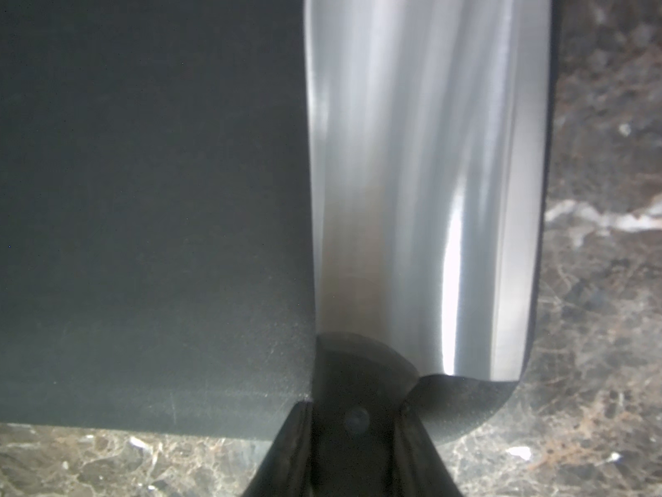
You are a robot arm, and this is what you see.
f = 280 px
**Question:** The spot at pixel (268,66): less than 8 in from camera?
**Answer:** yes

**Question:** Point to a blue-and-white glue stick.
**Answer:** I can't see the blue-and-white glue stick here.

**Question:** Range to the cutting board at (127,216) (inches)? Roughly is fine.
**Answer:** approximately 4 in

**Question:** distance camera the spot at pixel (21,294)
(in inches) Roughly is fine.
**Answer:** approximately 4 in

